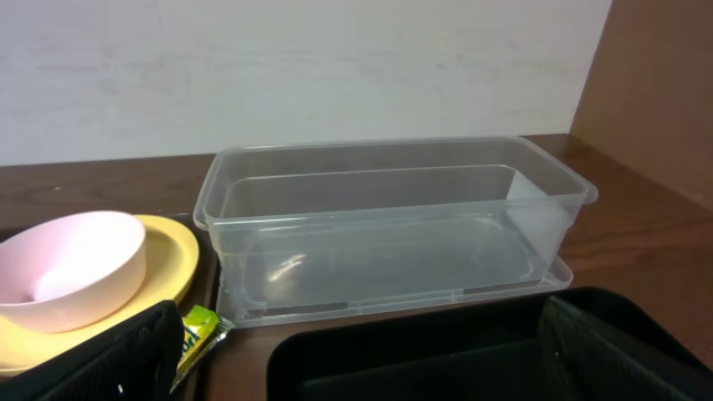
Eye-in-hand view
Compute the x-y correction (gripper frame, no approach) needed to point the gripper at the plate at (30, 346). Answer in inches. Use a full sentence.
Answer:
To center the plate at (30, 346) on the tool axis, the gripper moves 9.4 in left and 5.5 in down.
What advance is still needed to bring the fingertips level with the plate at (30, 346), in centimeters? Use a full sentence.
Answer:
The plate at (30, 346) lies ahead of the gripper tips, along the gripper axis, by 12.2 cm.
